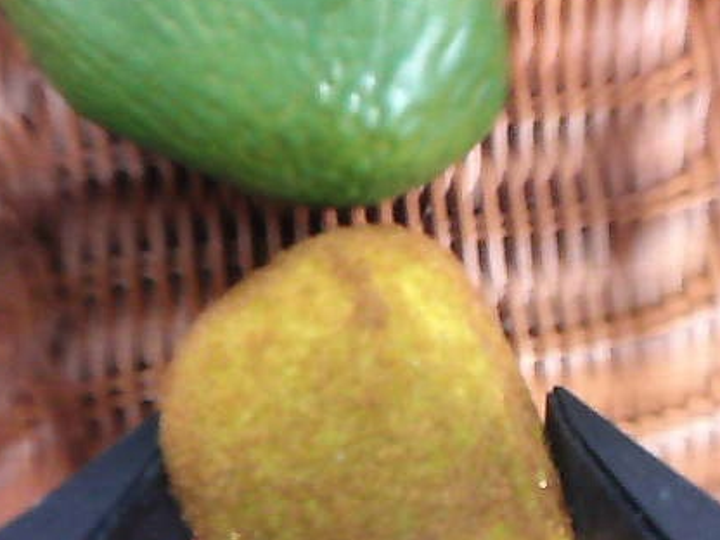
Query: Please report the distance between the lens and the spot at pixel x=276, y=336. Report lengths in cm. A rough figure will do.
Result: 10
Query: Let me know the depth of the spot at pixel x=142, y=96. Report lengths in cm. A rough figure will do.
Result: 11
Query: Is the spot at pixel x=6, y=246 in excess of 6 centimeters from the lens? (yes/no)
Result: Yes
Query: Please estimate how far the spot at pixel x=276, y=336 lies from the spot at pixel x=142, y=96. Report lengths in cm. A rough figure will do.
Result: 4
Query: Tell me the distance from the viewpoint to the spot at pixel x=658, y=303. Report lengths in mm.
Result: 159
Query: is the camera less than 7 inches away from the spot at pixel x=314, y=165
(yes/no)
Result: Yes
